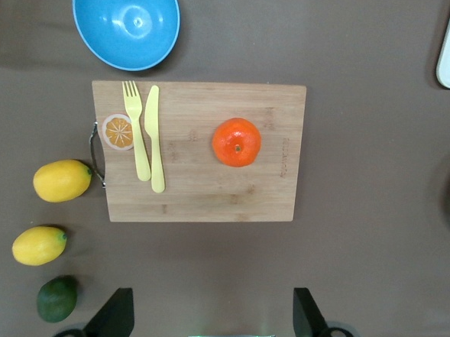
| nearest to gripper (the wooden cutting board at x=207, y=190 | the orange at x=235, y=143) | the orange |
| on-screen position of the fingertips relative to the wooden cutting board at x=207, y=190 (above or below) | below |
